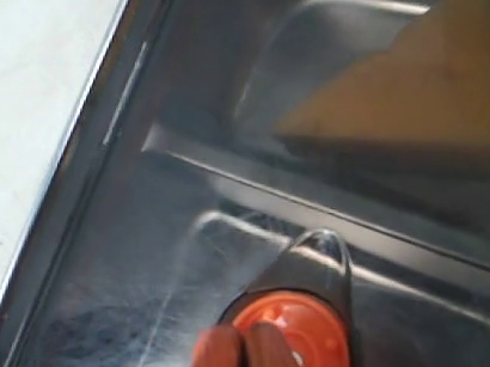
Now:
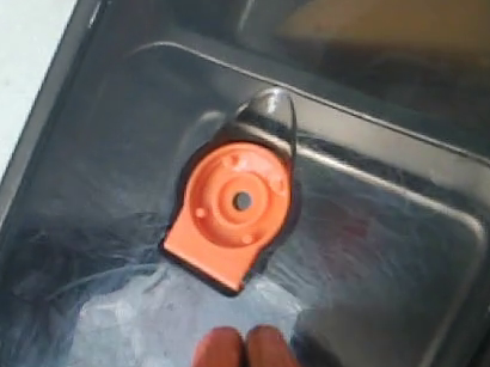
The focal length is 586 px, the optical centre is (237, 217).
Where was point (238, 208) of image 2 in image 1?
moved
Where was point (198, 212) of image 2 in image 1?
moved
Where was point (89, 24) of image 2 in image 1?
moved
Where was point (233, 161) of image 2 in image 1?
moved
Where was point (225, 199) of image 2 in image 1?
moved
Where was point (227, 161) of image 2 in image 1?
moved
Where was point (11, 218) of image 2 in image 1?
moved
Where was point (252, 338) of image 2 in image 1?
on the gripper
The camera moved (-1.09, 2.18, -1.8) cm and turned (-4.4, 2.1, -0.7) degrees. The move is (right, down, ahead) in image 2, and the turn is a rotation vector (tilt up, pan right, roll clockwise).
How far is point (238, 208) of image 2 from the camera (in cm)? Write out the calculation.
In image 1: it moved, so can't triangulate
Depth by eye: about 15.7 cm
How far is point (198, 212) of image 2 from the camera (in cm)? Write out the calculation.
In image 1: it moved, so can't triangulate
Depth by eye: about 15.8 cm
